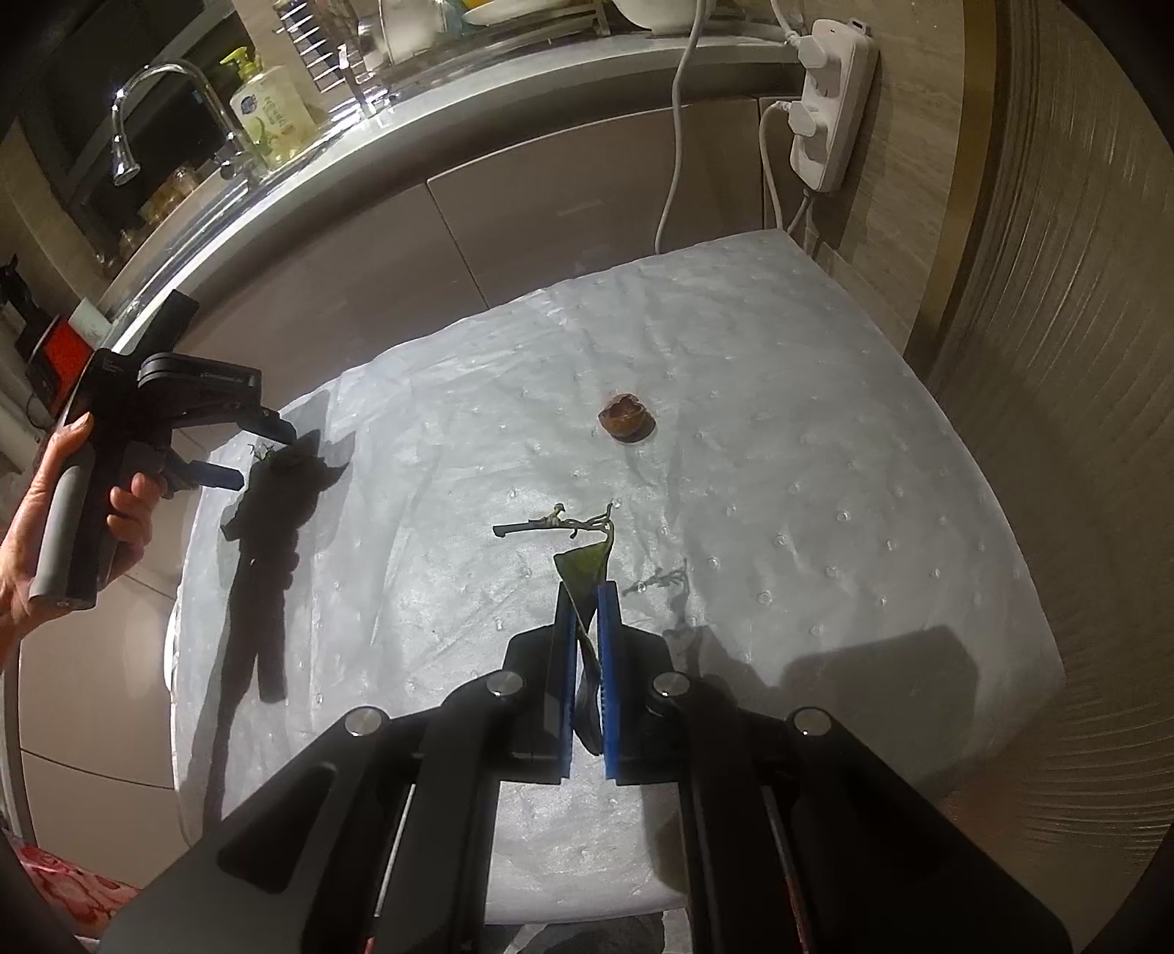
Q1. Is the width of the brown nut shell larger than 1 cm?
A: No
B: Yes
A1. B

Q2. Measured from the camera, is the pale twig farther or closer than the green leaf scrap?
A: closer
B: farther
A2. B

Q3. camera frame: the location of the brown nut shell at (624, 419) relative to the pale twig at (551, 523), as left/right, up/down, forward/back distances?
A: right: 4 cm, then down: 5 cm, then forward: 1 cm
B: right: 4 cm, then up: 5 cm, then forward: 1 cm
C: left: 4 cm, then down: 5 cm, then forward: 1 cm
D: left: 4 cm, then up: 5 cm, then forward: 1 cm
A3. B

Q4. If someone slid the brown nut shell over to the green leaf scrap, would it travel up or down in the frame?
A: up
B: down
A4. B

